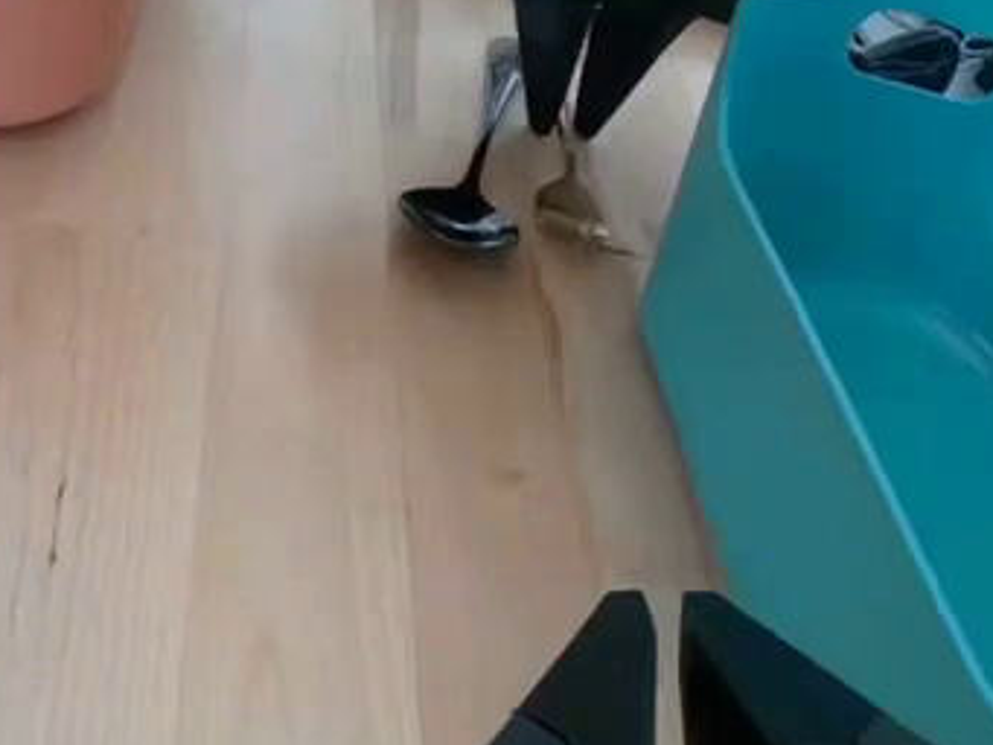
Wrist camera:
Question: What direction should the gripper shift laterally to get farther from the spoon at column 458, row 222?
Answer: right

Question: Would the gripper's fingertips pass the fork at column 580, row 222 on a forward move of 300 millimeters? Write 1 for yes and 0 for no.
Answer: 1

